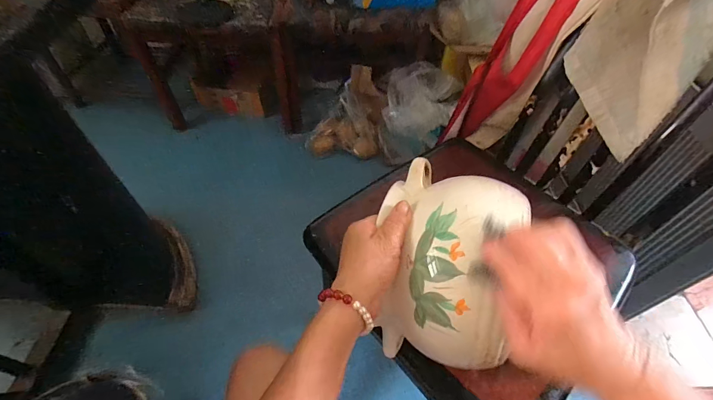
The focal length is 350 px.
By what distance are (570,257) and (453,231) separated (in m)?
0.091

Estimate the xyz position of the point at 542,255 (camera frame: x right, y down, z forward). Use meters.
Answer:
(0.129, 0.039, 0.242)

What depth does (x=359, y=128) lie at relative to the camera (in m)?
1.199

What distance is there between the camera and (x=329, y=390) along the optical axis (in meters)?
0.264

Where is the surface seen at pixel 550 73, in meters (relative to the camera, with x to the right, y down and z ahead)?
(0.296, -0.193, 0.531)

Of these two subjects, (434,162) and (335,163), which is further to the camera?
(335,163)

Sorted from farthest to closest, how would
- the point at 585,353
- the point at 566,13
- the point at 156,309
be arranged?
the point at 156,309 > the point at 566,13 > the point at 585,353

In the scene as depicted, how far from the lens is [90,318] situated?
676 mm

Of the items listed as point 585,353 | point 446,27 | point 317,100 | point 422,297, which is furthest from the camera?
point 317,100

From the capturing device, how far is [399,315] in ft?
1.139

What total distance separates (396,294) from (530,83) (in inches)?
17.33

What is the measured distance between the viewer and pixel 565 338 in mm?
226

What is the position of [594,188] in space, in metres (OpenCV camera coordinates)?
(0.375, -0.018, 0.550)

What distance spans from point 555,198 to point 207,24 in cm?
106.0

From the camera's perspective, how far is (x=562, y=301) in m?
0.225

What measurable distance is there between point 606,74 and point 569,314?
0.402 metres

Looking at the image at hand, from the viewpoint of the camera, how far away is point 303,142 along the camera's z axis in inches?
51.16

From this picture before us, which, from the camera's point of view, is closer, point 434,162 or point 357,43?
point 434,162

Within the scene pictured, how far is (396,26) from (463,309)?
106.0 centimetres

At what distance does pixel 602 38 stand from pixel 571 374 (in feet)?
1.429

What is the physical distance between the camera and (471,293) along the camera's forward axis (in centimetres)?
28.6

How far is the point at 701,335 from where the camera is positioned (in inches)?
38.47
